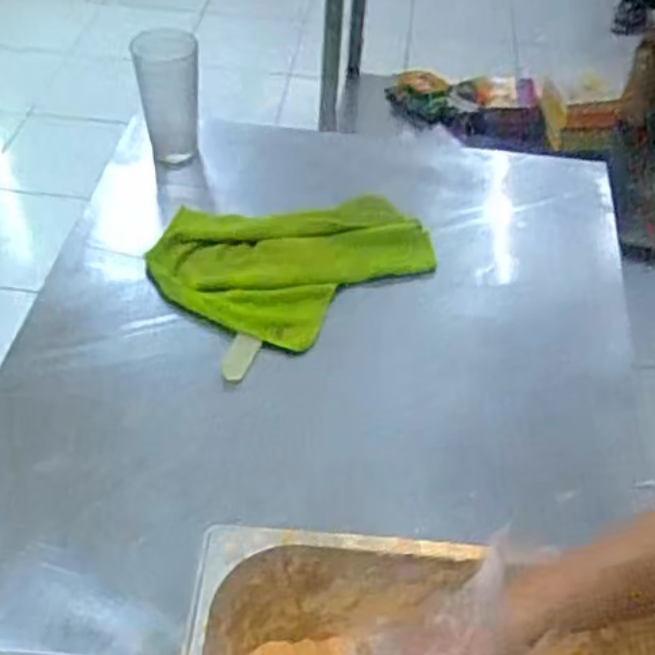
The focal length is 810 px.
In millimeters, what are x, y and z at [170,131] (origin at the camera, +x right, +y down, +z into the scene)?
(-232, -289, 1206)

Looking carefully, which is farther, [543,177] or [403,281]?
[543,177]

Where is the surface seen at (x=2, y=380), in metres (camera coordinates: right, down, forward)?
(-0.334, 0.055, 0.826)

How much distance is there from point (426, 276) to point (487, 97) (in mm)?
1697

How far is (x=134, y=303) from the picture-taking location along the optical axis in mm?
920

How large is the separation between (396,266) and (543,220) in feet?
0.733

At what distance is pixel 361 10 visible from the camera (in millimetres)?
2459

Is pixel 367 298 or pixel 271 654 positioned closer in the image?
pixel 271 654

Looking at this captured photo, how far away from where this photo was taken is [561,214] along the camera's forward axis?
1.082 m

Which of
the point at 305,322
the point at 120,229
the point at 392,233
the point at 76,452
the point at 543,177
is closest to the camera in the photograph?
the point at 76,452

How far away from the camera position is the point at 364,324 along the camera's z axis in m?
0.948

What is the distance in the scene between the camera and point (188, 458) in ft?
2.648

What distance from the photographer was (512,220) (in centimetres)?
107.7

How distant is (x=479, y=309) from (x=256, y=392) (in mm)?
302

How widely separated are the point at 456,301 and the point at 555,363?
0.456 ft

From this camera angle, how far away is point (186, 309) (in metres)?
0.930

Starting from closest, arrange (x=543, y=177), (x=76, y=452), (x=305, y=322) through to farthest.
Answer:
(x=76, y=452)
(x=305, y=322)
(x=543, y=177)

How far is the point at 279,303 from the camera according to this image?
3.107 feet

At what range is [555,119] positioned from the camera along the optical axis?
249.6 cm

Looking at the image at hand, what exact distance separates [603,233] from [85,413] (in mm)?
675

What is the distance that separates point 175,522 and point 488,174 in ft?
2.176

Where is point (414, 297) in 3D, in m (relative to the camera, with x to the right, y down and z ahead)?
(0.105, -0.036, 0.992)

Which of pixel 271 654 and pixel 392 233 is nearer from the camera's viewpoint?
pixel 271 654
